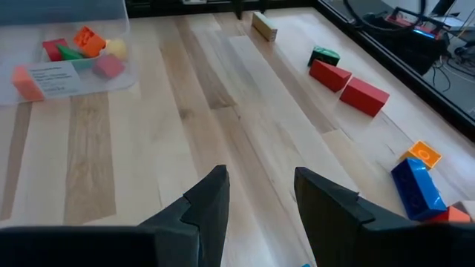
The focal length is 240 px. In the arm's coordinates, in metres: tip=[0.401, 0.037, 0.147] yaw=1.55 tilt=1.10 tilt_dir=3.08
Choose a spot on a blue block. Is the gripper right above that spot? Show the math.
Blue block: at (423, 202)
Going straight down, the gripper lands at: (237, 265)
Error right in the image ≈ 0.194 m
Error up in the image ≈ 0.058 m
Image right, in the arm's axes = (cos(yaw), sin(yaw)) = (cos(1.55), sin(1.55)) = (0.021, 1.000)
Image up, in the arm's axes = (-sin(yaw), cos(yaw)) = (-1.000, 0.021)
Move = error right · image right + error up · image up = 0.194 · (0.021, 1.000) + 0.058 · (-1.000, 0.021) = (-0.054, 0.195) m
New position = tip + move = (0.401, 0.037) + (-0.054, 0.195) = (0.347, 0.232) m
Length of the move = √((-0.054)² + 0.195²) = 0.202 m
Lined up (within 0.02 m)? 0.202 ≥ 0.02, so no
